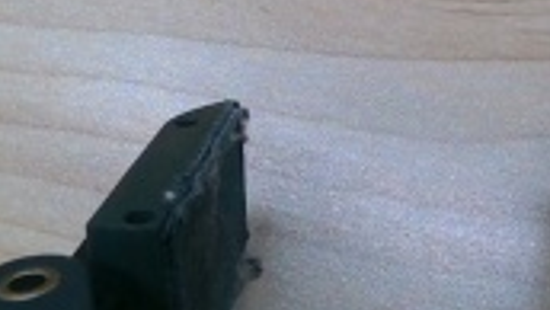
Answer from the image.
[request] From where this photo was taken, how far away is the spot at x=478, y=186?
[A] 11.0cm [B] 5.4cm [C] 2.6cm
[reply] [A] 11.0cm
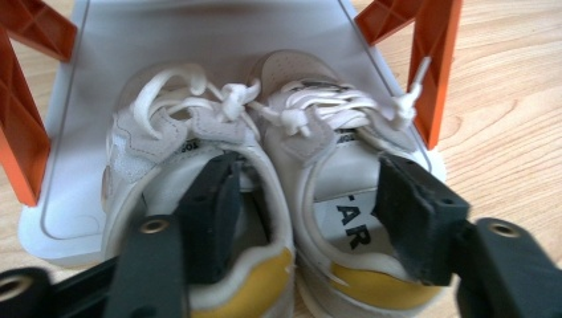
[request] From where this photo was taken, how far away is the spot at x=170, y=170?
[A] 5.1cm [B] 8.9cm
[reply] [B] 8.9cm
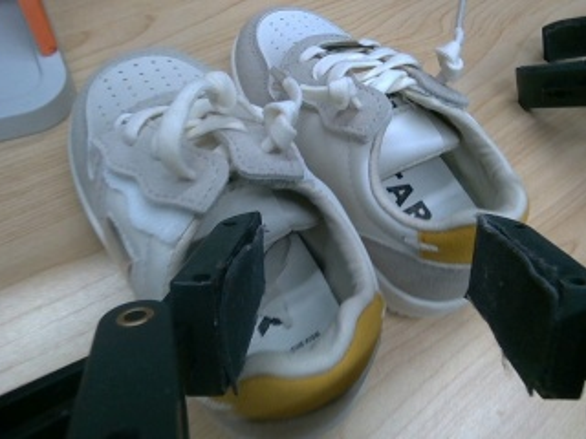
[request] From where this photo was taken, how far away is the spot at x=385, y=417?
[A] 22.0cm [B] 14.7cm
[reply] [B] 14.7cm
